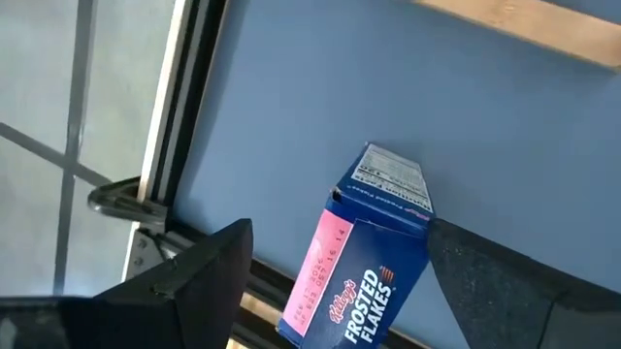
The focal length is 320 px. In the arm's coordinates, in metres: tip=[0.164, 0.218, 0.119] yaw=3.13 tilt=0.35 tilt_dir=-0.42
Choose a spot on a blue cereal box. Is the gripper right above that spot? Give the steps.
Blue cereal box: pixel (374, 257)
Going straight down, the gripper lands at: (342, 232)
Offset right in the image ≈ 0.011 m
Offset up in the image ≈ -0.007 m
Image right, in the arm's axes = (cos(yaw), sin(yaw)) = (cos(3.13), sin(3.13)) = (-1.000, 0.012)
Image up, in the arm's axes = (-sin(yaw), cos(yaw)) = (-0.012, -1.000)
Move = offset right · image right + offset up · image up = 0.011 · (-1.000, 0.012) + (-0.007) · (-0.012, -1.000) = (-0.011, 0.007) m
Target = tip + move = (0.164, 0.218) + (-0.011, 0.007) = (0.153, 0.225) m
Distance to move = √((-0.011)² + 0.007²) = 0.013 m
Lined up (within 0.02 m)? 0.013 < 0.02, so yes
